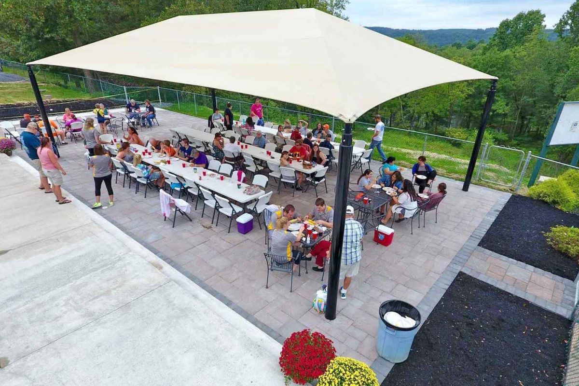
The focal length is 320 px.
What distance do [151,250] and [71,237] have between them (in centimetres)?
187

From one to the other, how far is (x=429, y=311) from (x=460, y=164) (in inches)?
347

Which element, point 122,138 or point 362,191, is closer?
point 362,191

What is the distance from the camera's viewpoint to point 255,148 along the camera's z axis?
394 inches

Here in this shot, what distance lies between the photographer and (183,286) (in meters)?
5.39

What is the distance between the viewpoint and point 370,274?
19.1ft

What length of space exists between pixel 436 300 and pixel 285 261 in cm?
262

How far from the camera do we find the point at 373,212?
7.36 m

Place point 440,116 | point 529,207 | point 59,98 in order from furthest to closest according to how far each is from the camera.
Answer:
point 440,116 → point 59,98 → point 529,207

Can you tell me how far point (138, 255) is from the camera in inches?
242

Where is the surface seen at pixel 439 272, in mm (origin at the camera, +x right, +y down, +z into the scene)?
(2816, 1501, 5938)

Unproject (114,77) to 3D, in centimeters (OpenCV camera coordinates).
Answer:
(-1841, -1211, 3325)

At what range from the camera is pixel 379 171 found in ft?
34.0

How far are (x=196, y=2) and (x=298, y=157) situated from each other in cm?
2529

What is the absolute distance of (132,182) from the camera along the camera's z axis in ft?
31.0

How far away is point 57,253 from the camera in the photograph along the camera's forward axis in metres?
6.18

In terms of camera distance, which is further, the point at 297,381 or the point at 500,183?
the point at 500,183

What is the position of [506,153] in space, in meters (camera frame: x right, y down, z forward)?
(8.90, -1.61, 12.96)

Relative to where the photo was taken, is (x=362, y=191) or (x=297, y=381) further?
(x=362, y=191)

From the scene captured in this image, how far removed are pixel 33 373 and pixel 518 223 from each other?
966cm

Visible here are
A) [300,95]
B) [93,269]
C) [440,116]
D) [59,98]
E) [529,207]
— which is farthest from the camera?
[440,116]

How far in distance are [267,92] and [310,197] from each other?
14.5 feet

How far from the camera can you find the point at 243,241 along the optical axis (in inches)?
265
